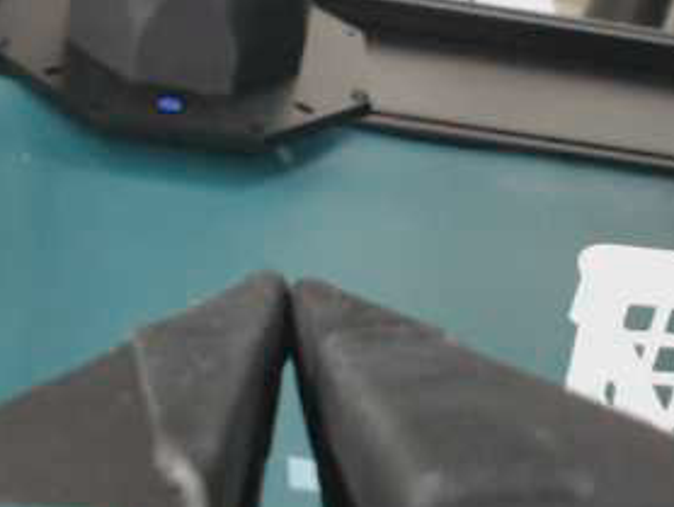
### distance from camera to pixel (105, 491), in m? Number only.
0.091

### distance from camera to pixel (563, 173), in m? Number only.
0.854

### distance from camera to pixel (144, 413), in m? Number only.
0.106

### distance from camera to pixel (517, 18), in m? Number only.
0.998

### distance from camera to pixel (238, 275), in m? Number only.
0.702

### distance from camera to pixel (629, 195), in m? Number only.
0.847

